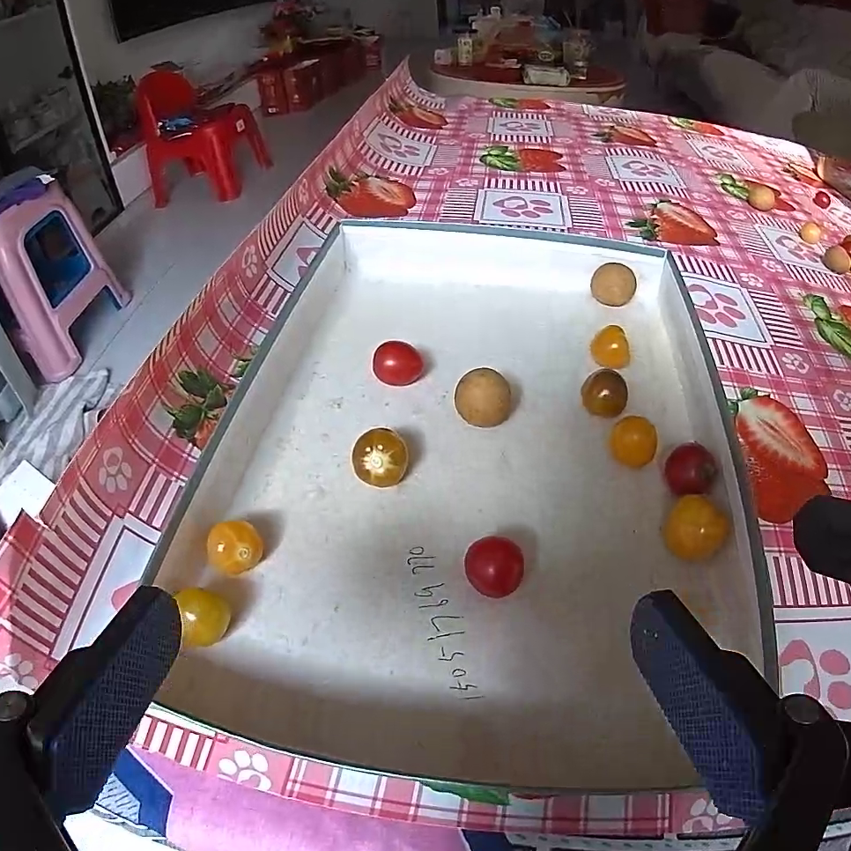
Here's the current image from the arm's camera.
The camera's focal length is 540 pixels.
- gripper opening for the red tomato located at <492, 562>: 2.0 cm.
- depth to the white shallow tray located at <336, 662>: 17.6 cm.
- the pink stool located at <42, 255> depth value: 115.9 cm.
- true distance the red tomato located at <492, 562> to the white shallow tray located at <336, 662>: 6.4 cm.
